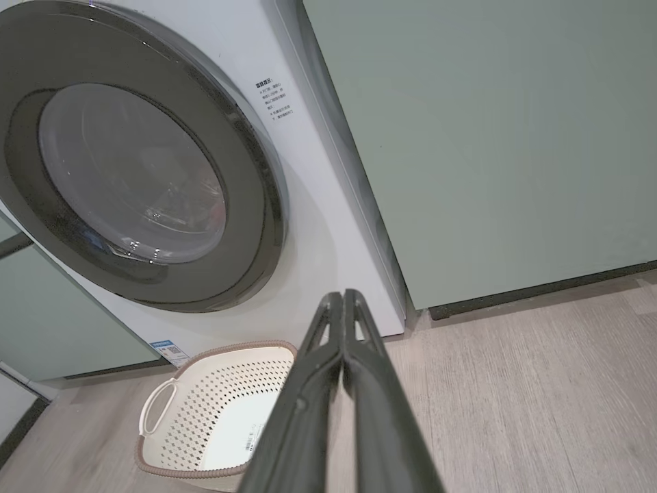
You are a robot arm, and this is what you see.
Estimate how far the spot at pixel 462,60 lies from the spot at pixel 166,101 in the physical scene.
approx. 36.2 centimetres
Estimate how far the spot at pixel 206,419 lies from the spot at pixel 39,240 in the physical scene.
approx. 45.6 centimetres
Estimate how far the spot at pixel 335,263 lies from the spot at pixel 623,116 in the physical scene.
approx. 44.1 centimetres
Where along the depth axis is the spot at pixel 462,60, counting from the camera?
approx. 37.1 centimetres
the depth at the spot at pixel 166,101?
approx. 42.3 centimetres
The spot at pixel 59,335 or the spot at pixel 39,240: which one is farther away from the camera?
the spot at pixel 59,335
Is the spot at pixel 623,116 further away from the camera than the spot at pixel 206,419? (Y/N)
N
please estimate depth for the spot at pixel 335,263
approx. 57.1 centimetres
